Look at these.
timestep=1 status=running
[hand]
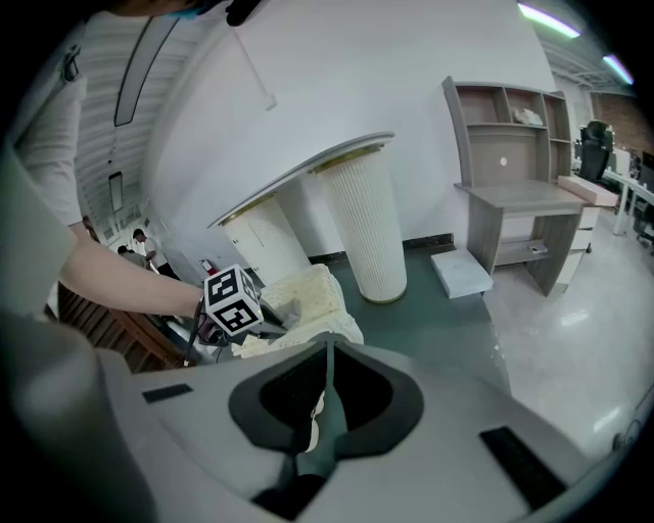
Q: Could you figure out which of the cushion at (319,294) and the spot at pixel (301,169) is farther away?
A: the spot at pixel (301,169)
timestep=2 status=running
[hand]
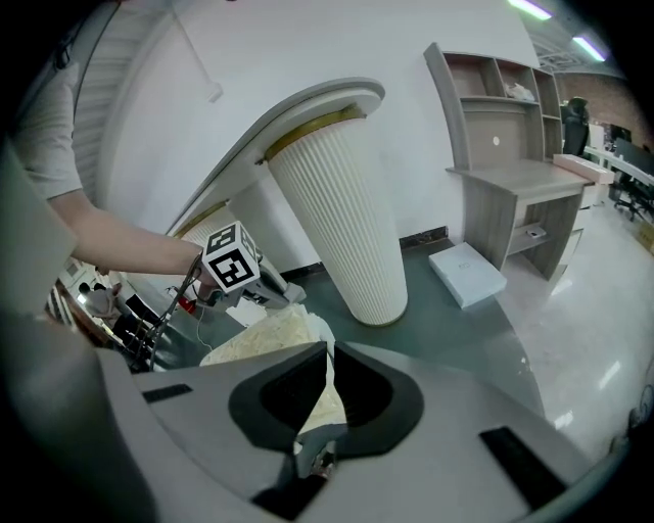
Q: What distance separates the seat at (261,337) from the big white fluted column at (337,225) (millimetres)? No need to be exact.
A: 308mm
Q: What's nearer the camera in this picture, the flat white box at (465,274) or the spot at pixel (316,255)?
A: the flat white box at (465,274)
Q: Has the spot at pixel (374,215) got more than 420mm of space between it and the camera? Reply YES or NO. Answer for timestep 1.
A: YES
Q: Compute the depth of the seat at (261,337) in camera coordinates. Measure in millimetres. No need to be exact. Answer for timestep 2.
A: 289mm
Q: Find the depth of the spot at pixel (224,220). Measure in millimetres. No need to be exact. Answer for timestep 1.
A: 788mm
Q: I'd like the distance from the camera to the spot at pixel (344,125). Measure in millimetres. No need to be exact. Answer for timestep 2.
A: 242mm
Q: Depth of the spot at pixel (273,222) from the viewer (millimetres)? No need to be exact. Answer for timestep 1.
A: 899mm
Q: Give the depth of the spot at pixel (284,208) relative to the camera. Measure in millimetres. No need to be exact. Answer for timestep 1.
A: 1216mm
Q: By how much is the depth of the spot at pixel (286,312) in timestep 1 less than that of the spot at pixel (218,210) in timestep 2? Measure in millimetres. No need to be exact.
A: 207mm
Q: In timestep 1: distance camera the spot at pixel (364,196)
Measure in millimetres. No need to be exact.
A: 522mm
